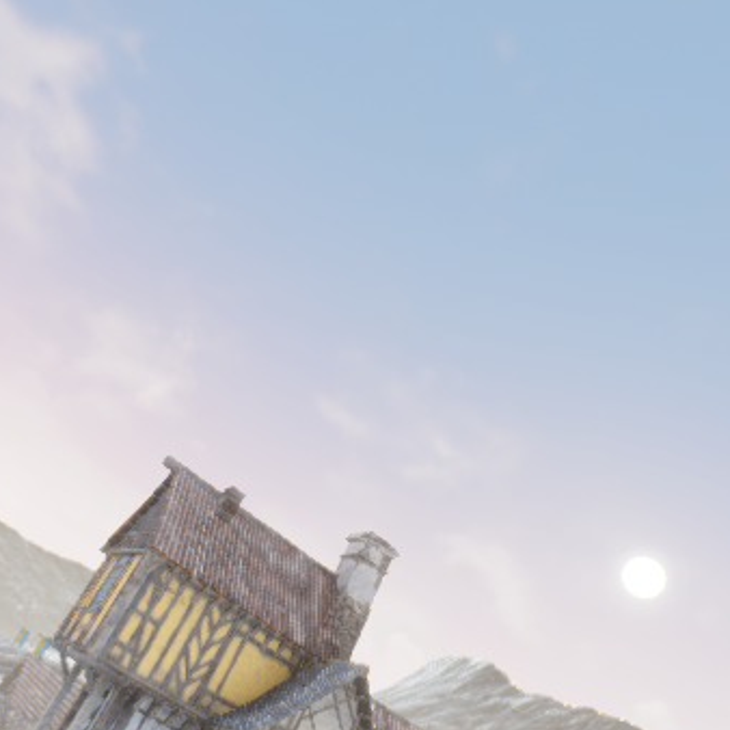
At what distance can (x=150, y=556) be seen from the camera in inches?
715

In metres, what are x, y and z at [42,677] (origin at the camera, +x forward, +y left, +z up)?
(42.87, 21.35, -20.84)

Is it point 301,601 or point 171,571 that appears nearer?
point 171,571

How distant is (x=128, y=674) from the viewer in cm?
1704

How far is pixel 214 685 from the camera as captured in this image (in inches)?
723

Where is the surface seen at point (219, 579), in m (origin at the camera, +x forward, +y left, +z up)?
(19.02, 4.20, -6.25)

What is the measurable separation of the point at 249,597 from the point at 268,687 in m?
2.67

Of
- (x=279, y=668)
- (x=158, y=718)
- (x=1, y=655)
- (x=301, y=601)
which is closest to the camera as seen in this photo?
(x=158, y=718)

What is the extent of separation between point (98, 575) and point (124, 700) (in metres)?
4.14

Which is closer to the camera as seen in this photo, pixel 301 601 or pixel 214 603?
pixel 214 603

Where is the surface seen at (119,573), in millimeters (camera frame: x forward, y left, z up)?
(18940, 7050, -6092)

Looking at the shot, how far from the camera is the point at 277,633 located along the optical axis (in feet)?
63.6

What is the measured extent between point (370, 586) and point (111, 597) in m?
9.00

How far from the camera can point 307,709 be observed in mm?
17917

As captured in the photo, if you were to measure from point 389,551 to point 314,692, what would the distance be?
6979mm

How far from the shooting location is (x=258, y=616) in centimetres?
1916

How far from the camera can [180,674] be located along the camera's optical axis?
1784 centimetres

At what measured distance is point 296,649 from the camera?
19931 mm

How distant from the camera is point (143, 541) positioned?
1980 centimetres

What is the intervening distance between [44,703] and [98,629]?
103 ft

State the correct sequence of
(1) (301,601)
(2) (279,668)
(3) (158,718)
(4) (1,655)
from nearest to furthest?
(3) (158,718) → (2) (279,668) → (1) (301,601) → (4) (1,655)

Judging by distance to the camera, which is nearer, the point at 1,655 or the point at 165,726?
the point at 165,726

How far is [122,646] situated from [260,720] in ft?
13.3
